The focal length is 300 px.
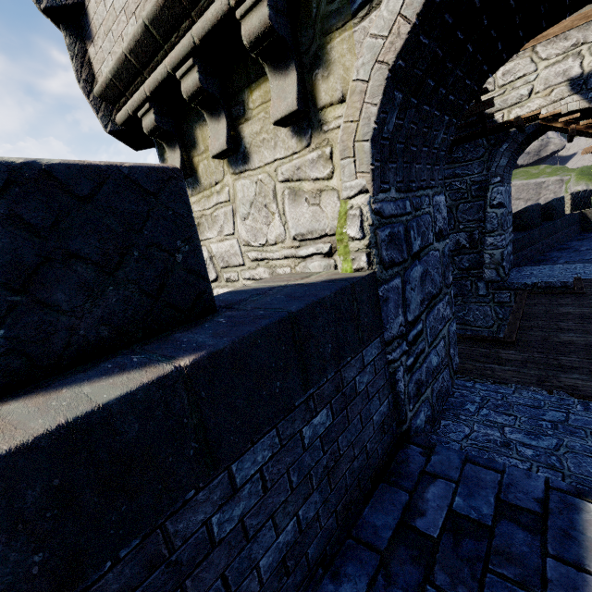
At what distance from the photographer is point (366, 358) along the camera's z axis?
7.87ft

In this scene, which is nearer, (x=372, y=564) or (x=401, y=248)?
(x=372, y=564)

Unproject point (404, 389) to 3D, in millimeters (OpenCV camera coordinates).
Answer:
(1062, 917, 2893)

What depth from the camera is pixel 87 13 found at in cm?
362

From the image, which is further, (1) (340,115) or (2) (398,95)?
(1) (340,115)

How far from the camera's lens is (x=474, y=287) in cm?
938

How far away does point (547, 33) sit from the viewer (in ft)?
22.6

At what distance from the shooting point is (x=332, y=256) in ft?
9.53

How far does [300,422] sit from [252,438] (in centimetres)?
37

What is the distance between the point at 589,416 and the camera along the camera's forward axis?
3312 millimetres

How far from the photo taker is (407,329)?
2.95 metres

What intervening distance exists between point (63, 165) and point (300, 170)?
1.94 m

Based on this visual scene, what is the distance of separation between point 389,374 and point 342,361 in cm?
83

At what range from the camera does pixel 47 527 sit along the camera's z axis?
89 cm

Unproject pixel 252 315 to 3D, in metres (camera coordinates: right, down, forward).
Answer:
(-0.26, 0.12, 1.77)

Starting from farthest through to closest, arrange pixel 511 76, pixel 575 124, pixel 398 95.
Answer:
pixel 511 76 > pixel 575 124 > pixel 398 95

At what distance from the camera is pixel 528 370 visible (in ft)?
14.2

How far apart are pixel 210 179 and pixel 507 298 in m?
9.18

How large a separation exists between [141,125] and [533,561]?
578cm

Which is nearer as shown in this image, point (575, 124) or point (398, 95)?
point (398, 95)

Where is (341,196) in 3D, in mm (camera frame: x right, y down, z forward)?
(396, -861, 2562)

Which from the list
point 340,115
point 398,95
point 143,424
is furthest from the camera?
point 340,115

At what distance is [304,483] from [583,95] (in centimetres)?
1001
